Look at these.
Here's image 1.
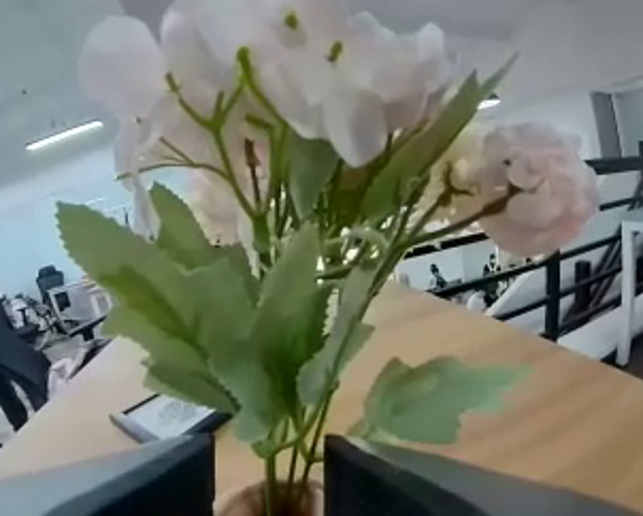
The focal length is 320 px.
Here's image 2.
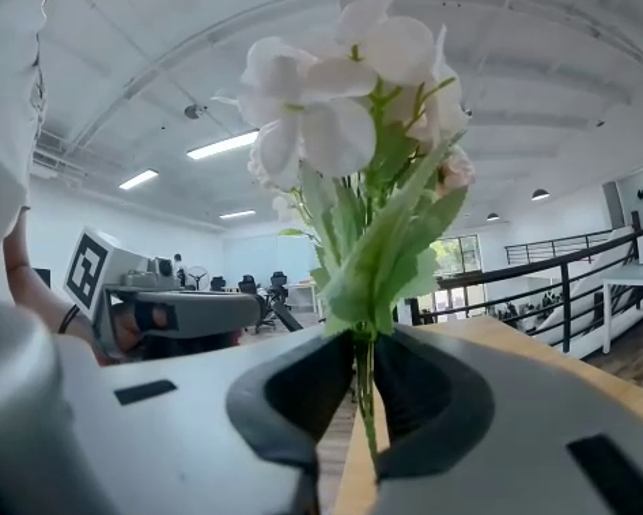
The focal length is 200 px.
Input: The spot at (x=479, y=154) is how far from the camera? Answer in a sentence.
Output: The camera is 385 centimeters from the spot at (x=479, y=154).
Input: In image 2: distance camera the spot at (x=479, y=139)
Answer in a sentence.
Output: That's 325 centimeters.
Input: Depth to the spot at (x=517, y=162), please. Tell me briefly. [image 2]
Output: Approximately 384 centimeters.
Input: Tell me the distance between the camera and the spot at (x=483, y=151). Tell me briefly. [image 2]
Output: Roughly 372 centimeters.
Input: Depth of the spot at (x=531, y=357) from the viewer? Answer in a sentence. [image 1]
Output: The depth is 39 centimeters.
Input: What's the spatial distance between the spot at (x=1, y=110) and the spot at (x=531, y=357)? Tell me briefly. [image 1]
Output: About 614 centimeters apart.
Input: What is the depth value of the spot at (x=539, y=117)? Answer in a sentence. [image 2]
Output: I'd say 215 centimeters.
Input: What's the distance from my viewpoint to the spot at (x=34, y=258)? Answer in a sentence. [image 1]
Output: The camera is 439 centimeters from the spot at (x=34, y=258).
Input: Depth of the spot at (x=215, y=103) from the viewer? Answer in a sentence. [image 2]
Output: It's roughly 251 centimeters from the lens.
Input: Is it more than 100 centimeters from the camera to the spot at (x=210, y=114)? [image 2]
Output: yes
